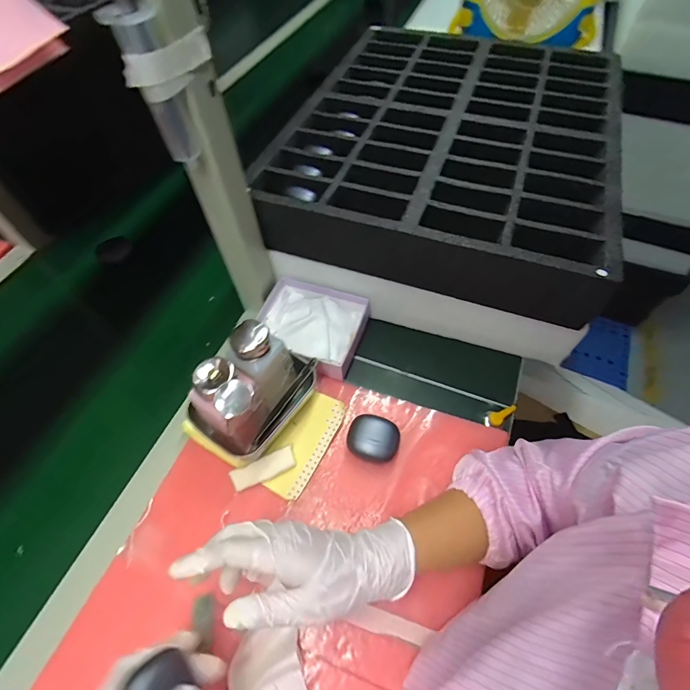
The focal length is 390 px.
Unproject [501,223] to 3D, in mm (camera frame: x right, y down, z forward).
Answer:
(172, -134, 430)

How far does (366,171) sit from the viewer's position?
486 mm

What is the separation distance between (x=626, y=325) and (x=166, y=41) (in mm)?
1561

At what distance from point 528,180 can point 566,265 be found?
144 mm

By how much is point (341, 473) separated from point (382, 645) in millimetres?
156

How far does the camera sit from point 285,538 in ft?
0.98

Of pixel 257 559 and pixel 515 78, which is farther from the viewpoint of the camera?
pixel 515 78

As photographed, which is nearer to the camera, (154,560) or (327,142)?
(154,560)

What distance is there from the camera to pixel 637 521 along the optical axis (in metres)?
0.21

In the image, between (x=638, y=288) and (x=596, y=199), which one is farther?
(x=638, y=288)

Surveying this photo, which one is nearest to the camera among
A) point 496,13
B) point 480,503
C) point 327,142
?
point 480,503

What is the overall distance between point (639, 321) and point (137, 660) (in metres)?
1.65

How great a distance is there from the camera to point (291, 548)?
0.29 metres

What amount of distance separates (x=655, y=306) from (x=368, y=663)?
1.45 metres

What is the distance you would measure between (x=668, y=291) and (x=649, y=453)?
4.353ft

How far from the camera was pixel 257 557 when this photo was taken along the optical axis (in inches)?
11.13

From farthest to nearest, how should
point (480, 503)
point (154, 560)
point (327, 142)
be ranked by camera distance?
point (327, 142)
point (154, 560)
point (480, 503)

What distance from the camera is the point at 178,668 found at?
0.28 metres

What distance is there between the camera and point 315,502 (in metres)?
0.42

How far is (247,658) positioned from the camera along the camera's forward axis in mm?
338

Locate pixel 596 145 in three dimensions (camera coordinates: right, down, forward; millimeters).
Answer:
(320, -254, 498)

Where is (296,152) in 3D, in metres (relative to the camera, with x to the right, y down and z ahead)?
(-0.063, -0.251, 0.508)

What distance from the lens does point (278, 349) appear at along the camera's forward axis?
41.3 cm
